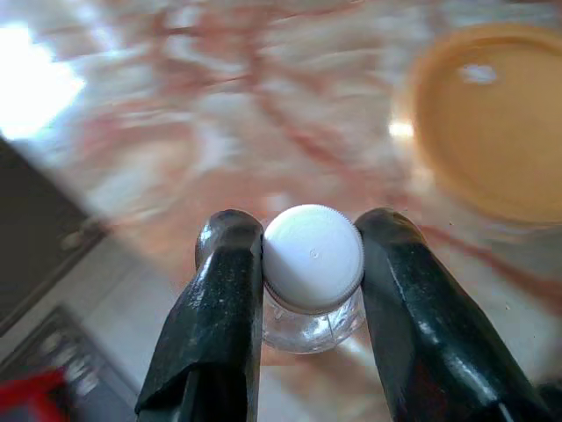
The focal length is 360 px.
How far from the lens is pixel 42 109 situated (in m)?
0.296

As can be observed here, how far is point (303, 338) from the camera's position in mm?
117

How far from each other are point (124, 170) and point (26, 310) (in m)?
0.993

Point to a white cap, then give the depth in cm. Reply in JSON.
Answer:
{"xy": [314, 260], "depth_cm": 8.7}

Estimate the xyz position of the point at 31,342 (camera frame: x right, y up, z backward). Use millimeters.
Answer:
(-687, -359, -964)

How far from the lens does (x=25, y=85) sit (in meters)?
0.308

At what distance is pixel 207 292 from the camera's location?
0.203 ft

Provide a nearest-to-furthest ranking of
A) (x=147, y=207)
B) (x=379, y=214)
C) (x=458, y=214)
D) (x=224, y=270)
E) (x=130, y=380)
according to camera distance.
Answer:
(x=224, y=270) < (x=379, y=214) < (x=458, y=214) < (x=147, y=207) < (x=130, y=380)

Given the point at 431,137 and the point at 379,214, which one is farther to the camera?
the point at 431,137

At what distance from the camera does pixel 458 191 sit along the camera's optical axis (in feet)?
0.578

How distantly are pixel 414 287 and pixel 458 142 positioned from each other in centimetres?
15.9

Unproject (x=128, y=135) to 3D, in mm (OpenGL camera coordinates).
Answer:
(-121, 58, -277)

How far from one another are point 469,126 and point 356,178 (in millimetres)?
77

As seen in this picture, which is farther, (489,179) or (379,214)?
(489,179)

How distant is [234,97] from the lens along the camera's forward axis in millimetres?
282

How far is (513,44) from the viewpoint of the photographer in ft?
0.693

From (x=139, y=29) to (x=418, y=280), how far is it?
0.345 metres

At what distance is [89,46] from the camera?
1.041ft

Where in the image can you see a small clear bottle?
(313,326)
